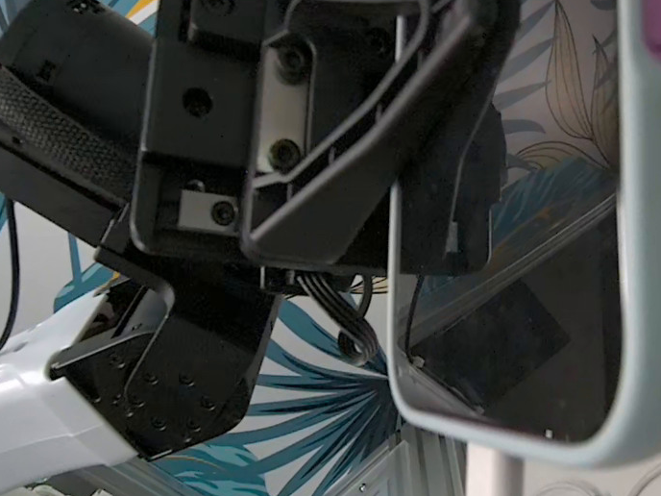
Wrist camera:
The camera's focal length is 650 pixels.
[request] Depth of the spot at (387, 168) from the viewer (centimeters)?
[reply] 13.1 centimeters
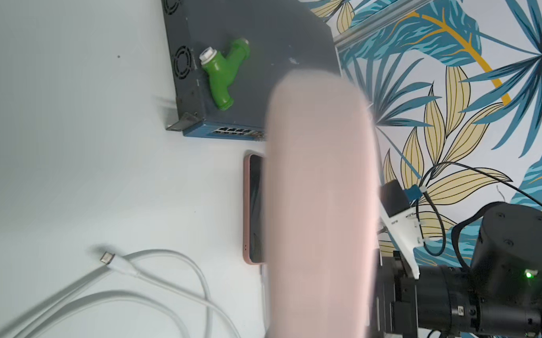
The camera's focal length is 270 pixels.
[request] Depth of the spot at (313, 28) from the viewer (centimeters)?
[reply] 59.2 centimeters
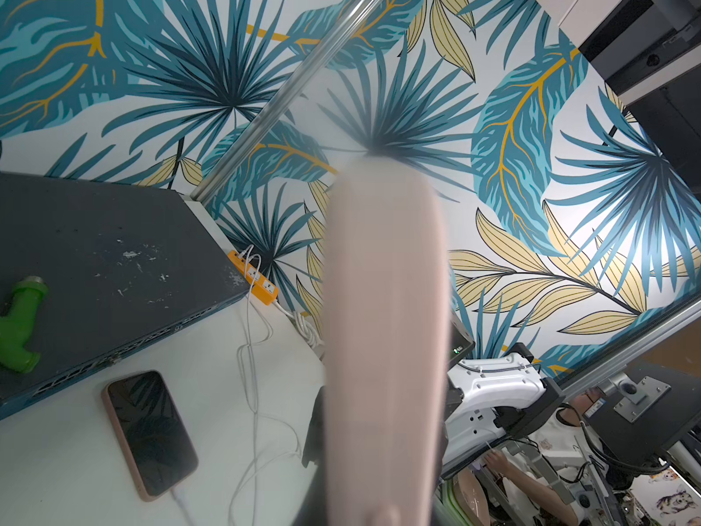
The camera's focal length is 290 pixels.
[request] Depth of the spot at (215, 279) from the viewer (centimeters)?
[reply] 63.3 centimeters
